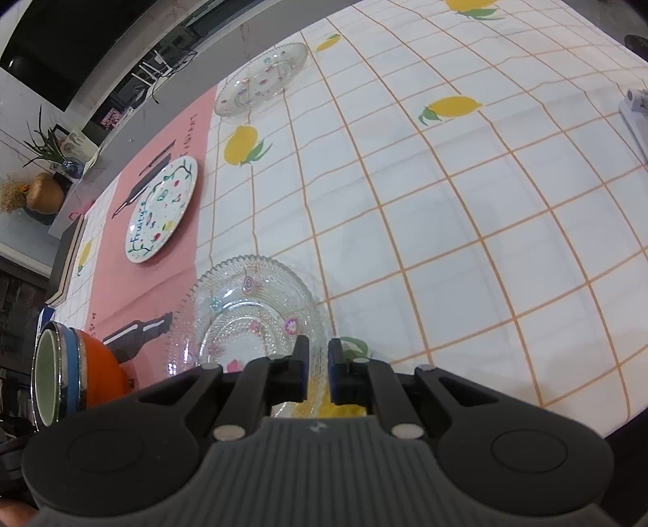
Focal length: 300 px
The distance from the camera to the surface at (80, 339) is 0.216 m.
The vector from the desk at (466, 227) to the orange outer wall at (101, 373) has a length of 0.314 m.
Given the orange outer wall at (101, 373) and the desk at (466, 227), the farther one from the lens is the orange outer wall.
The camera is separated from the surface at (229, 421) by 0.059 m.
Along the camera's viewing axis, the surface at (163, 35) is 1.078 m out.
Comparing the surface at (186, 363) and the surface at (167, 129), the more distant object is the surface at (167, 129).
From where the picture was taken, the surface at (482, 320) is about 0.137 m away.
